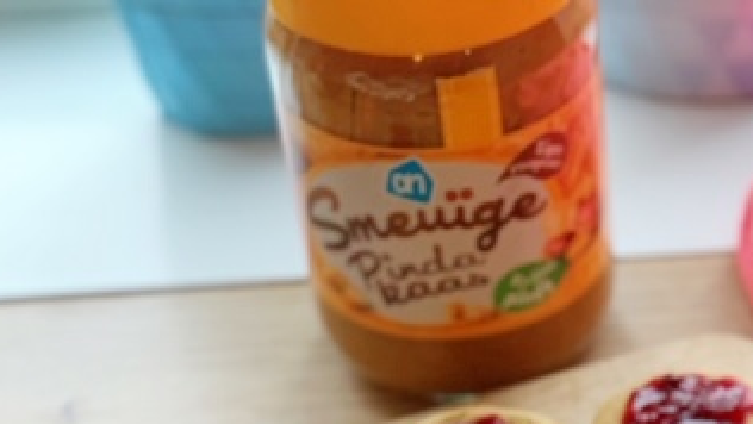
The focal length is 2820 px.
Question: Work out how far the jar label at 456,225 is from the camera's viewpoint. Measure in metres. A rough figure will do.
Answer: 0.70m

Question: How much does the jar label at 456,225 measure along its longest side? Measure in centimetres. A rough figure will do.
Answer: 7cm

